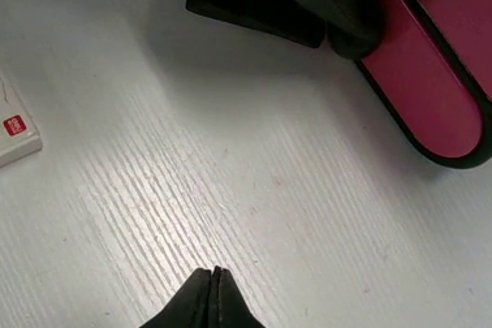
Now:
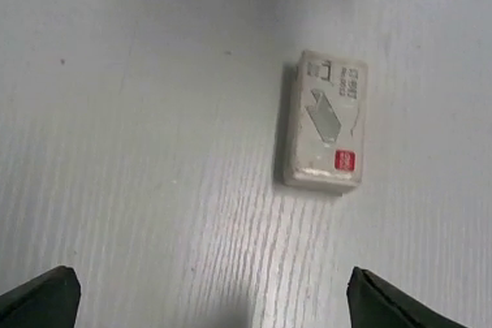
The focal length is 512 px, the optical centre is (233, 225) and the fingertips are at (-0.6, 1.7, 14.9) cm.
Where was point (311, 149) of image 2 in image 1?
out of view
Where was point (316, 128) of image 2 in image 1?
out of view
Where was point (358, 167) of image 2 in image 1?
[29, 122]
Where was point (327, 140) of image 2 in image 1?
out of view
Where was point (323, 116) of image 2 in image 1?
out of view
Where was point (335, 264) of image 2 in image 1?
[70, 203]
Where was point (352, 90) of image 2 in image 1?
out of view
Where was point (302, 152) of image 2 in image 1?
out of view
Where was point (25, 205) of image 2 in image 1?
out of view
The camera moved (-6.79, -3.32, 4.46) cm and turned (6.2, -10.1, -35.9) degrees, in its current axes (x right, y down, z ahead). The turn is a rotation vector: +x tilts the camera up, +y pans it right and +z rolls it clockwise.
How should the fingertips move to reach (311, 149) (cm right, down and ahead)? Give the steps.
Match in image 1: out of view, so can't triangulate
Depth ≈ 20.7 cm
Right of the camera = (x − centre x) × depth ÷ focal length = (311 − 233) × 20.7 ÷ 512 = 3.2 cm
Down from the camera = (y − centre y) × depth ÷ focal length = (149 − 225) × 20.7 ÷ 512 = -3.1 cm
From the fingertips = (right, down, depth) − fingertips = (3.2, -3.1, 20.7) − (-0.6, 1.7, 14.9) = (3.8, -4.8, 5.8) cm
Between the fingers? no
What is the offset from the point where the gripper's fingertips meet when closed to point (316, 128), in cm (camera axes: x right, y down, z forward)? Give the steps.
Match in image 1: out of view, so can't triangulate
Depth ≈ 20.9 cm
Right of the camera = (x − centre x) × depth ÷ focal length = (316 − 233) × 20.9 ÷ 512 = 3.4 cm
Down from the camera = (y − centre y) × depth ÷ focal length = (128 − 225) × 20.9 ÷ 512 = -4.0 cm
From the fingertips = (right, down, depth) − fingertips = (3.4, -4.0, 20.9) − (-0.6, 1.7, 14.9) = (4.0, -5.7, 6.0) cm
Between the fingers? no
